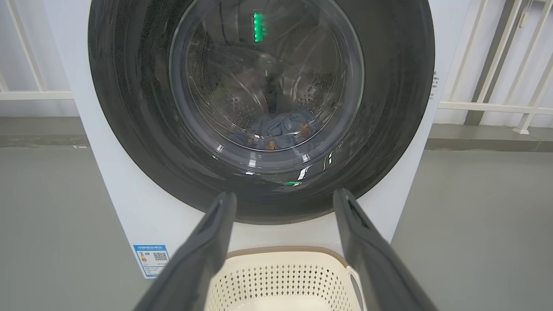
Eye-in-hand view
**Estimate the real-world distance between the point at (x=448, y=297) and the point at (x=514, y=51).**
~1351 mm.

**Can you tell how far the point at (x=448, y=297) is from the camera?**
~535 mm.

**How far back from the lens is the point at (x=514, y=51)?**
~1140 mm.

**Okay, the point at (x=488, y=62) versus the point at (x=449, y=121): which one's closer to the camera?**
The point at (x=488, y=62).

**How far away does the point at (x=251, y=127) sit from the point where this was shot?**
~441 mm.

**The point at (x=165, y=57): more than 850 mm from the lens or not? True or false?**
False.

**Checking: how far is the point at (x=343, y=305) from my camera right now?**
~464 mm.

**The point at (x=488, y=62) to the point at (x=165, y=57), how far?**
~1541 mm.

